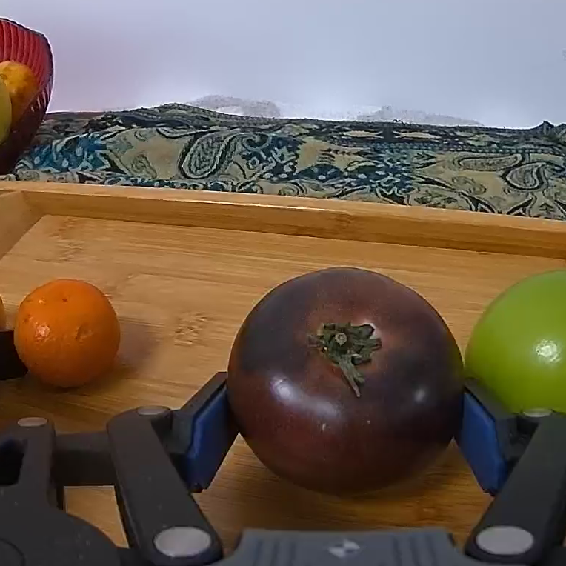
Query: 20 millimetres of clearance, enough for the dark purple tomato? Reply YES or NO.
Result: NO
Query: Could you estimate how far the tangerine @ (66, 324) is from the camera in mm?
Result: 176 millimetres
Query: Which one's nearer, the wooden tray or the dark purple tomato?
Result: The dark purple tomato
Query: how far away is the tangerine @ (66, 324) from the wooden tray @ (181, 264)
[mm]
Result: 87 millimetres
